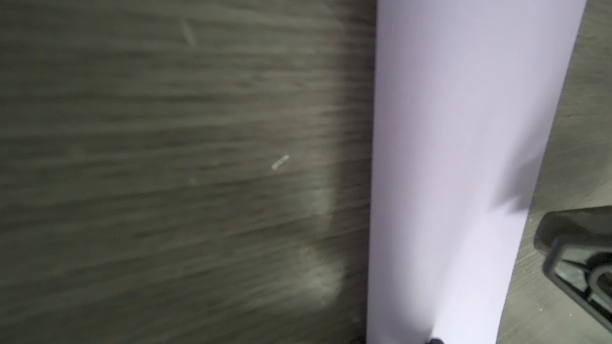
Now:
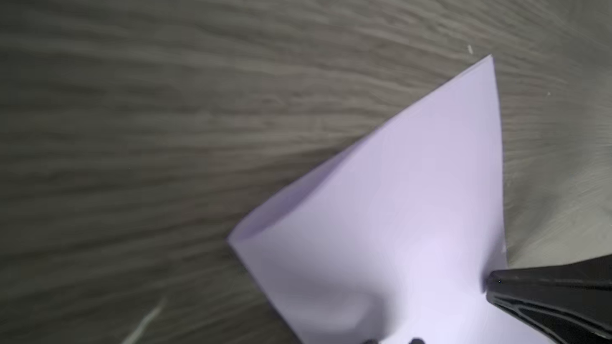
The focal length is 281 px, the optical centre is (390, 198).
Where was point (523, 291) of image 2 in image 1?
moved
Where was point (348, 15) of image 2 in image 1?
out of view
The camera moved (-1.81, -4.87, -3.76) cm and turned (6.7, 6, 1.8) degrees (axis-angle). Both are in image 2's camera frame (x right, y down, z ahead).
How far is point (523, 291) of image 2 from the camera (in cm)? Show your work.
Same point in image 1: it moved, so can't triangulate
Depth ≈ 11.9 cm
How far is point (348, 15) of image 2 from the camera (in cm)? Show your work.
Same point in image 1: out of view, so can't triangulate
Depth ≈ 6.3 cm
